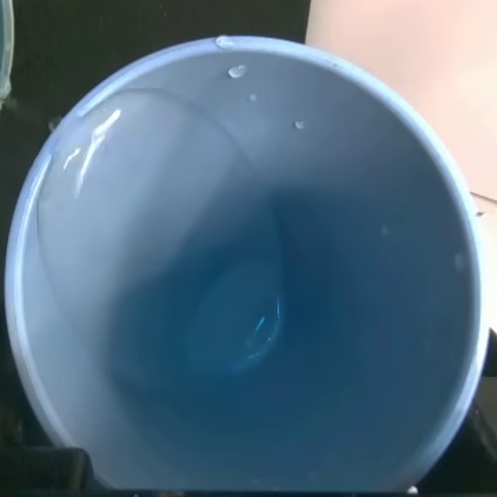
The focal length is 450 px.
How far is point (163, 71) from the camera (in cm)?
7.5
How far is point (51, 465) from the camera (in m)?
0.06
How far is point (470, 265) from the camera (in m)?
0.07
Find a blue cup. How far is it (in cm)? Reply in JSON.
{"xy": [271, 166], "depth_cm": 10.5}
